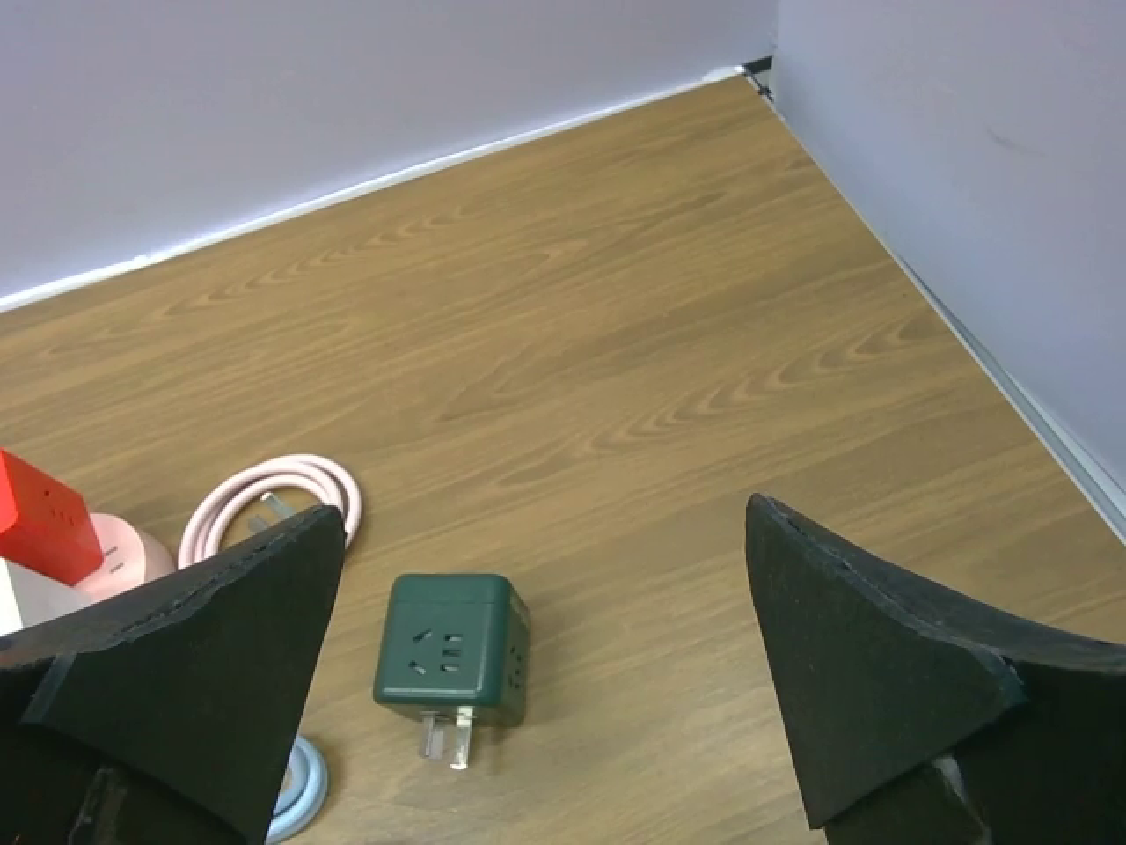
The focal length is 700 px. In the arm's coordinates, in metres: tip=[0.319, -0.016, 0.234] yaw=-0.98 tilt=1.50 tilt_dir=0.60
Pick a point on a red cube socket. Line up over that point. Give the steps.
Red cube socket: pixel (48, 537)
Where the gripper would land: (638, 736)
Error right in the image ≈ -0.283 m
Error up in the image ≈ 0.089 m
Image right, in the arm's axes = (cos(yaw), sin(yaw)) = (cos(-0.98), sin(-0.98)) = (0.557, -0.830)
Image up, in the arm's axes = (-sin(yaw), cos(yaw)) = (0.830, 0.557)
Move = error right · image right + error up · image up = -0.283 · (0.557, -0.830) + 0.089 · (0.830, 0.557) = (-0.084, 0.284) m
New position = tip + move = (0.319, -0.016) + (-0.084, 0.284) = (0.235, 0.268) m
Length of the move = √((-0.084)² + 0.284²) = 0.296 m
Lined up to begin with (within 0.02 m)? 0.296 ≥ 0.02, so no
